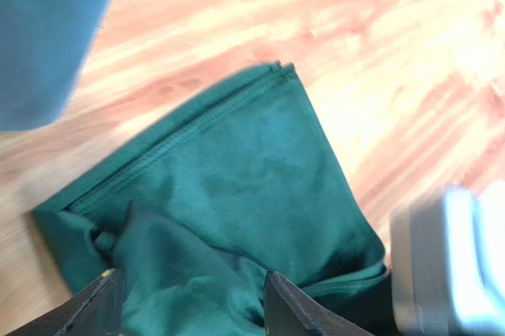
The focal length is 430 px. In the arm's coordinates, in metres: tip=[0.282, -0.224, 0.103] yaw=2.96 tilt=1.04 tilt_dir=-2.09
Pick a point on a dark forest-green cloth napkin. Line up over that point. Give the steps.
Dark forest-green cloth napkin: pixel (214, 205)
Spot straight below the gripper: (105, 273)
Gap right in the image ≈ 0.070 m
Gap up in the image ≈ 0.042 m
Image right, in the arm's axes = (cos(yaw), sin(yaw)) = (cos(2.96), sin(2.96)) = (-0.984, 0.181)
Image up, in the arm's axes = (-sin(yaw), cos(yaw)) = (-0.181, -0.984)
Move = gap right · image right + gap up · image up = 0.070 · (-0.984, 0.181) + 0.042 · (-0.181, -0.984) = (-0.076, -0.029) m
New position = tip + move = (0.282, -0.224) + (-0.076, -0.029) = (0.206, -0.253) m
Length of the move = √((-0.076)² + (-0.029)²) = 0.081 m
Lined up already (within 0.02 m)? 0.081 ≥ 0.02, so no
